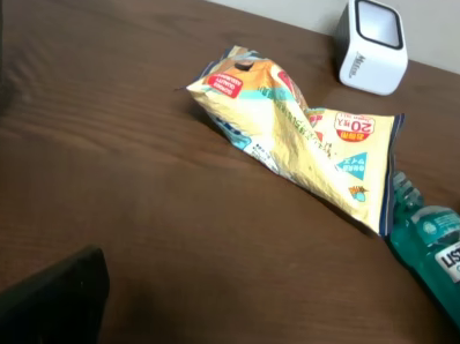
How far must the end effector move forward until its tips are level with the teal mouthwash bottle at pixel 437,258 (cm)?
Around 15.2 cm
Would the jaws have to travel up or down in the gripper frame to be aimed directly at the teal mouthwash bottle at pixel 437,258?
Down
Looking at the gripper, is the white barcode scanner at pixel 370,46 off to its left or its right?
Right
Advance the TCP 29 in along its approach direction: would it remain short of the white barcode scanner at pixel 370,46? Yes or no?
No
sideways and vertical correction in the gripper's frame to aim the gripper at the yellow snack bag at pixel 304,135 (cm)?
1.8 cm right / 6.5 cm down
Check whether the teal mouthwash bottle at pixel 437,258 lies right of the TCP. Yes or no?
Yes
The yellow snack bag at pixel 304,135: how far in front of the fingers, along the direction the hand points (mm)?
Around 213 mm
